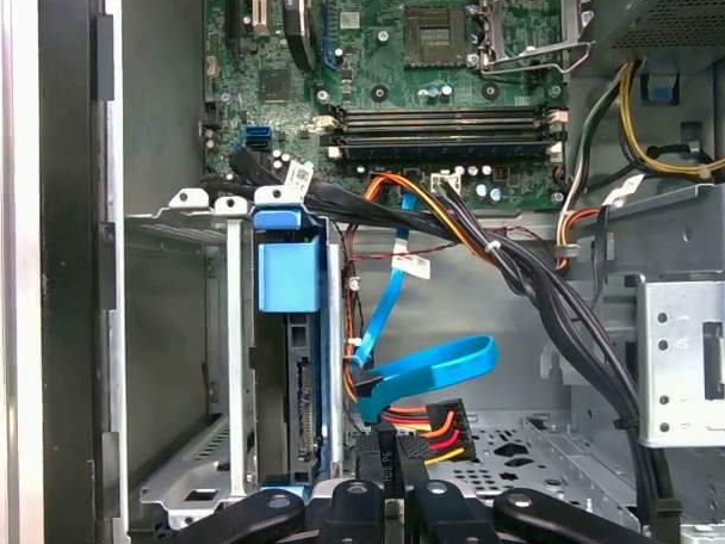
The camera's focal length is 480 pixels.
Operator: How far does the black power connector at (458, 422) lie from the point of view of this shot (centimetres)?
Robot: 19.3 centimetres, roughly.
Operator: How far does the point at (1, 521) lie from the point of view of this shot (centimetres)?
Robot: 34.1 centimetres, roughly.
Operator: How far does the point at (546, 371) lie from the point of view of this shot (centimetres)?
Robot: 27.5 centimetres, roughly.
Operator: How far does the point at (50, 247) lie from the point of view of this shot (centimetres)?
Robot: 16.4 centimetres, roughly.
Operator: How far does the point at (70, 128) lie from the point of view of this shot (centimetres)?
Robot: 16.5 centimetres, roughly.
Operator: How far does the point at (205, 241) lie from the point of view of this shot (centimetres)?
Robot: 29.7 centimetres, roughly.
